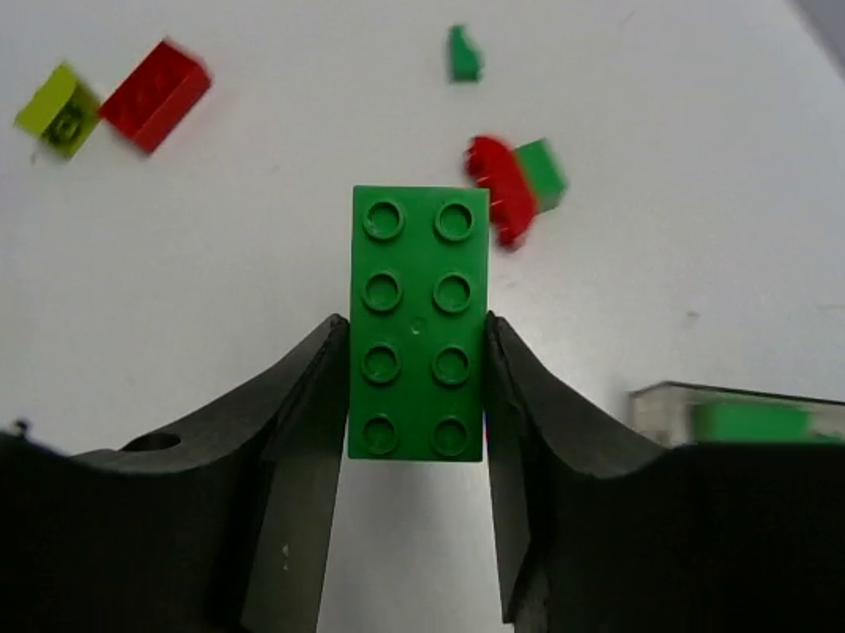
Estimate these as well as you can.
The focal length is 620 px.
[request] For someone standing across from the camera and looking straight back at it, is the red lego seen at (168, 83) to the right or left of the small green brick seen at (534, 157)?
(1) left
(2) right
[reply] 2
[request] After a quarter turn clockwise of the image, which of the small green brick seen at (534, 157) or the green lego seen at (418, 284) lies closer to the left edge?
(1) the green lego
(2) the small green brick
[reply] 1
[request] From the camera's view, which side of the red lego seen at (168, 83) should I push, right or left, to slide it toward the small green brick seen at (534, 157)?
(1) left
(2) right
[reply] 1
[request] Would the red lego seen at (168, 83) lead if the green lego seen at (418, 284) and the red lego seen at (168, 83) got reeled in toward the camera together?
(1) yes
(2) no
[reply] 2
